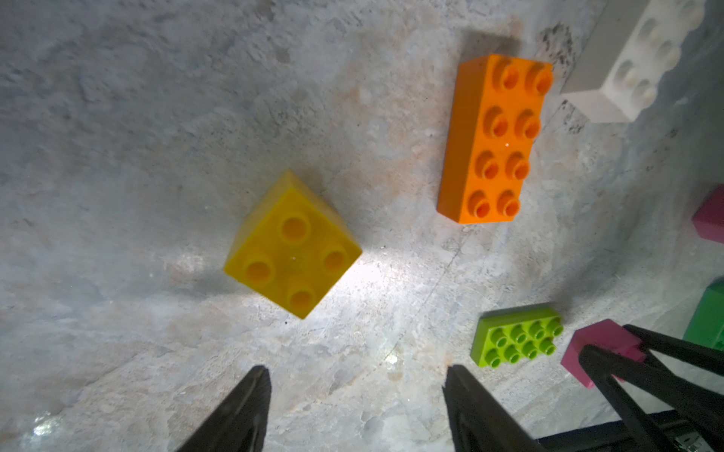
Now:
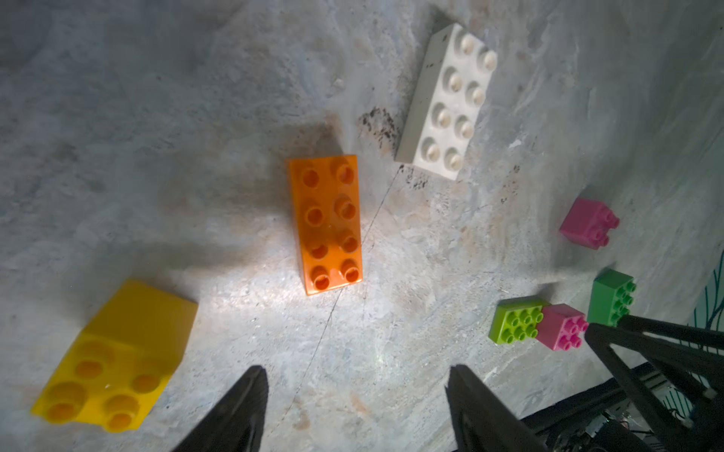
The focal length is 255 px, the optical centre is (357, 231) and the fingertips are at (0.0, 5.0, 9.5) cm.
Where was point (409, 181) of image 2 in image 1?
[566, 122]
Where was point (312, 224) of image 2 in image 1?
[495, 136]
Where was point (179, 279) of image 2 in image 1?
[329, 183]
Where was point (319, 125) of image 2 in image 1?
[501, 32]
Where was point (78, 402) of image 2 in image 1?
[274, 266]
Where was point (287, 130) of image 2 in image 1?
[470, 32]
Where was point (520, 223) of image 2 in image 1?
[657, 201]
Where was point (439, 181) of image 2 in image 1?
[595, 129]
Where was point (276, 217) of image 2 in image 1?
[433, 133]
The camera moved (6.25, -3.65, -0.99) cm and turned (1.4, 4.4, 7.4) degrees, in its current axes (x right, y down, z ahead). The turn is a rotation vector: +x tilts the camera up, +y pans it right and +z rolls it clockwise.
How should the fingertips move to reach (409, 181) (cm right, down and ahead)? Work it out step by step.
In image 1: (566, 122)
Lens distortion: small
With the camera's turn undone = (566, 122) rotated by (-1.4, -4.4, -7.4) degrees = (519, 112)
Disparity in x = 519 - 409 = 110 px
Pixels from centre = 519 - 357 = 162 px
Depth = (focal length × move right - pixels from centre × move ahead) / disparity = (255 × 6.25 - 162 × (-0.99)) / 110 = (1593.75 - (-160.38)) / 110 = 1754.13 / 110 = 15.9 cm
Right of the camera ≈ 3.2 cm
Down from the camera ≈ -2.9 cm
From the fingertips = (right, down, depth) - fingertips = (3.2, -2.9, 15.9) - (0.0, 5.0, 9.5) = (3.2, -7.9, 6.4) cm
If I closed now, would that point be between the fingertips? no
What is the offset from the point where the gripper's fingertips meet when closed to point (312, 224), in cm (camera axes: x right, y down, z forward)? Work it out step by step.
In image 1: (495, 136)
Lens distortion: small
With the camera's turn undone = (495, 136) rotated by (-1.4, -4.4, -7.4) degrees = (457, 131)
Disparity in x = 457 - 312 = 145 px
Pixels from centre = 457 - 357 = 100 px
Depth = (focal length × move right - pixels from centre × move ahead) / disparity = (255 × 6.25 - 100 × (-0.99)) / 145 = (1593.75 - (-99)) / 145 = 1692.75 / 145 = 11.7 cm
Right of the camera = (x - centre x) × depth / focal length = (312 - 357) × 11.7 / 255 = -2.1 cm
Down from the camera = (y - centre y) × depth / focal length = (224 - 231) × 11.7 / 255 = -0.3 cm
From the fingertips = (right, down, depth) - fingertips = (-2.1, -0.3, 11.7) - (0.0, 5.0, 9.5) = (-2.1, -5.3, 2.2) cm
If I closed now, would that point be between the fingertips? no
